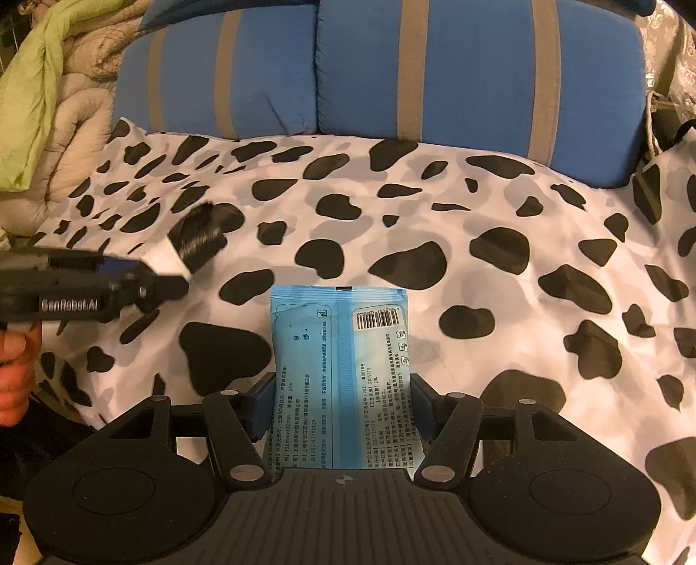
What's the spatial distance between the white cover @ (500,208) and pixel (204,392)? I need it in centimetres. around 39 centimetres
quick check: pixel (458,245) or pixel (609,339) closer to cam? pixel (609,339)
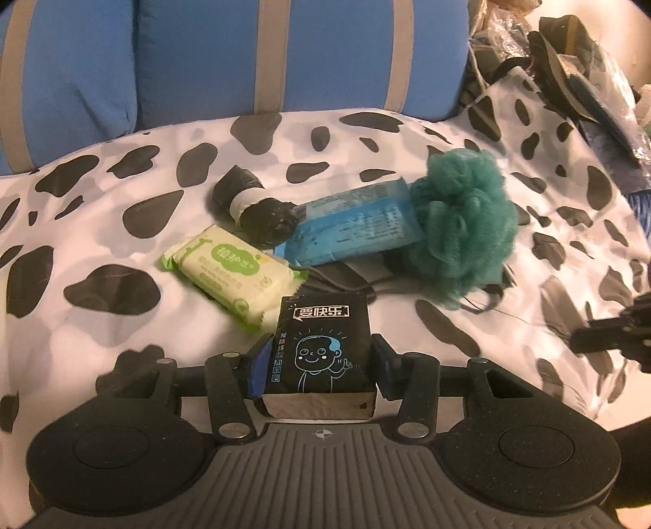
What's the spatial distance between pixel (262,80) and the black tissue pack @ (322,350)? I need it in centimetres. around 39 centimetres
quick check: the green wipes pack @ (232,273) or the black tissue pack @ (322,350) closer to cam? the black tissue pack
